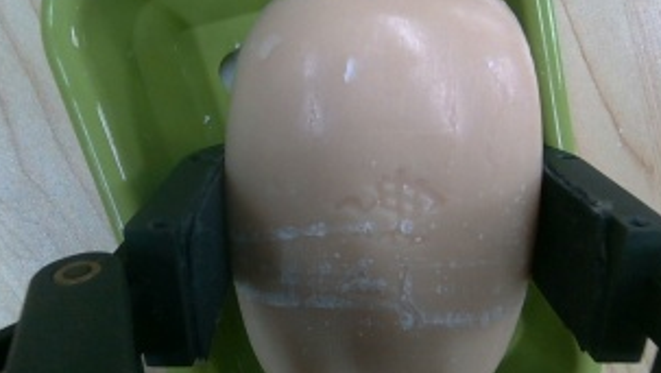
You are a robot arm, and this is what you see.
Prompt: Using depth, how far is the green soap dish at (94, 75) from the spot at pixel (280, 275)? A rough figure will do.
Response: 5 cm

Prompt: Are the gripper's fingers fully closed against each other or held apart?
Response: Held apart

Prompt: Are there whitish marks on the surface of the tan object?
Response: Yes, there are.

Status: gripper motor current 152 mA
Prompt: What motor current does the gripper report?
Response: 152 mA

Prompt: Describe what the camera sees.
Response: A smooth, rounded, tan object that looks like a bar of soap sits between two black gripper fingers. Behind it is a shiny green dish or tray, resting on a pale surface with a wood grain pattern.

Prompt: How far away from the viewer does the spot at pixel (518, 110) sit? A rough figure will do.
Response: 8 cm

